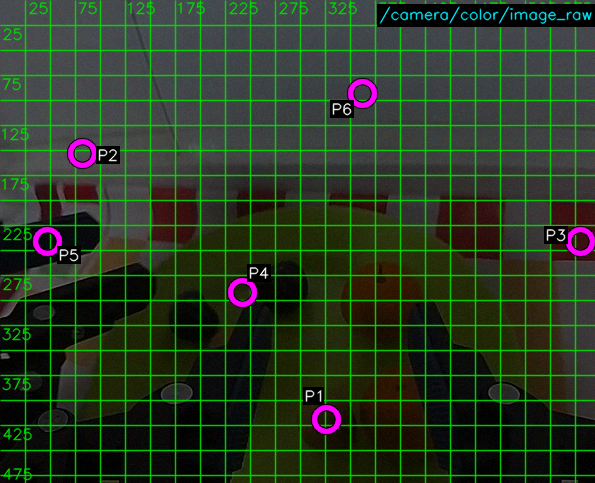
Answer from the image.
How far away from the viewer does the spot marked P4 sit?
25.3cm.

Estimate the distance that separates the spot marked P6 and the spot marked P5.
18.7cm.

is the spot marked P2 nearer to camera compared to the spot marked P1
No.

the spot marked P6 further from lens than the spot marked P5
Yes.

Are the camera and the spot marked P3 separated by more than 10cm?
Yes.

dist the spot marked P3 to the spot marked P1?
19.1cm.

